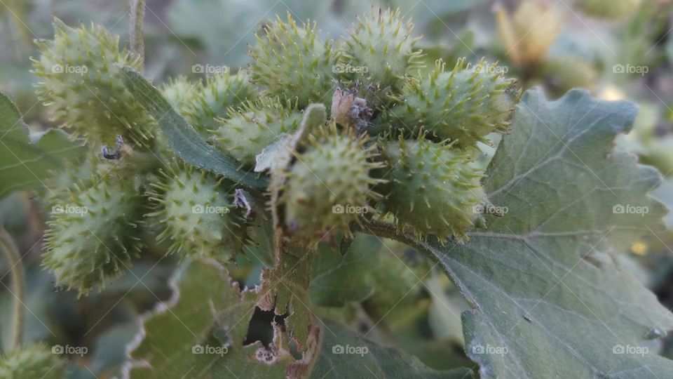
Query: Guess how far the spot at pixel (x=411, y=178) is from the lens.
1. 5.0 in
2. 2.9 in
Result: 1
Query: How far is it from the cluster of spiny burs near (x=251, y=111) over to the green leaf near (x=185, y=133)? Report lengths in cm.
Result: 1.1 cm.
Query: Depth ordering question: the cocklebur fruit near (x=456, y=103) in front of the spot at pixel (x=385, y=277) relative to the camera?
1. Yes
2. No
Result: 1
